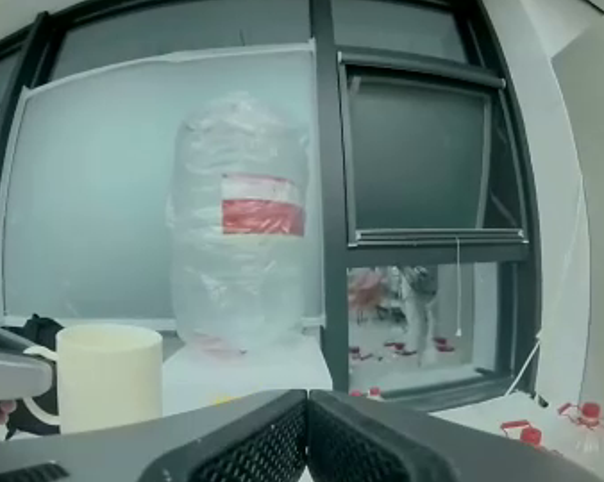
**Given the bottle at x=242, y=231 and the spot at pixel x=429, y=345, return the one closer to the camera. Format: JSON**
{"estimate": "bottle at x=242, y=231"}

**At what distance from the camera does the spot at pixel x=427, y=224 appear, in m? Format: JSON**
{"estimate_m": 1.194}

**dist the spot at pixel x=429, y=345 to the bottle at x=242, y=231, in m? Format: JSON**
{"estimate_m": 1.450}

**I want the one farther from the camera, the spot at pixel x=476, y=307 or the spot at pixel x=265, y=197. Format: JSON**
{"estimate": "spot at pixel x=476, y=307"}

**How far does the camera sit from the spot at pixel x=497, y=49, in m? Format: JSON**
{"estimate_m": 1.086}

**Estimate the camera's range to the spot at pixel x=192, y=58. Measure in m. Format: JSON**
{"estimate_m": 1.127}

